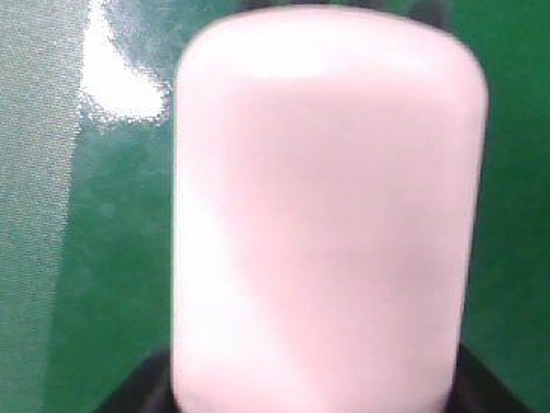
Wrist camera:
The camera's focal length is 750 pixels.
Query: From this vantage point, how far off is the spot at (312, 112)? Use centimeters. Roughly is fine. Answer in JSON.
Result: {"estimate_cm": 10}
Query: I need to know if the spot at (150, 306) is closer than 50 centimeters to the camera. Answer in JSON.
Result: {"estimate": true}
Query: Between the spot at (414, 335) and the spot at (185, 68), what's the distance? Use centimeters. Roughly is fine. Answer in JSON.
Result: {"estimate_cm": 5}
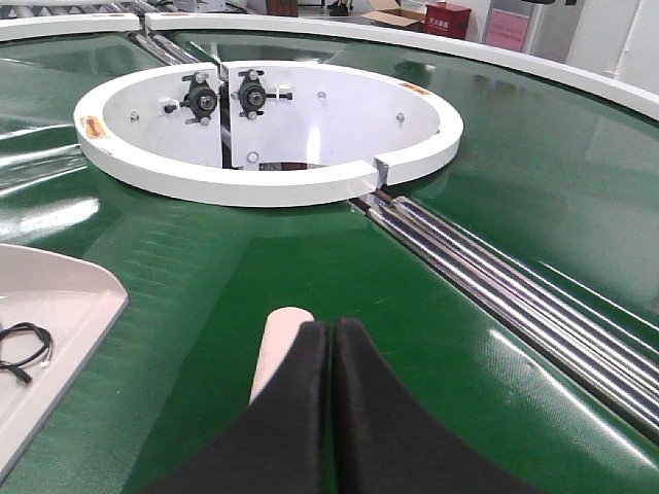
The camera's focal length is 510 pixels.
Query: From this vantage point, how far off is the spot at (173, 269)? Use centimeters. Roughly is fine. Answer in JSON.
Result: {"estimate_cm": 53}
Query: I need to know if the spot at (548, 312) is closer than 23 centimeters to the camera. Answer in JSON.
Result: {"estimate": false}
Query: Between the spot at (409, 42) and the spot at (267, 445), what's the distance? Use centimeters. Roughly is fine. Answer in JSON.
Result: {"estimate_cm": 163}
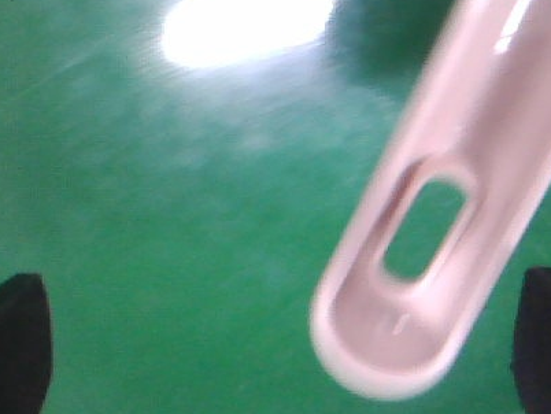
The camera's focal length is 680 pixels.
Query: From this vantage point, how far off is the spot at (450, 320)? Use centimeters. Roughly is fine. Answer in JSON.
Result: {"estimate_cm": 15}
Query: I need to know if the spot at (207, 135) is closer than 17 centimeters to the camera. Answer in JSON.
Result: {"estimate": false}
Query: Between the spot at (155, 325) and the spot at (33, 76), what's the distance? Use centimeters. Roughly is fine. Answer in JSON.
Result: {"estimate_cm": 11}
